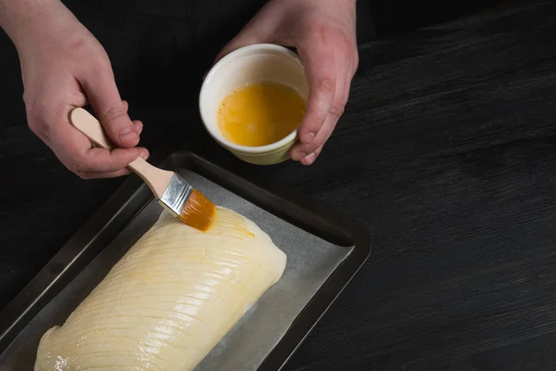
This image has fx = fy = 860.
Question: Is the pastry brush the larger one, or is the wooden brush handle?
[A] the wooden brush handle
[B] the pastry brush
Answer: B

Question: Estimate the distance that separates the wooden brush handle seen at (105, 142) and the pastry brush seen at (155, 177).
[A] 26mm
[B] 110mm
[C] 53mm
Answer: C

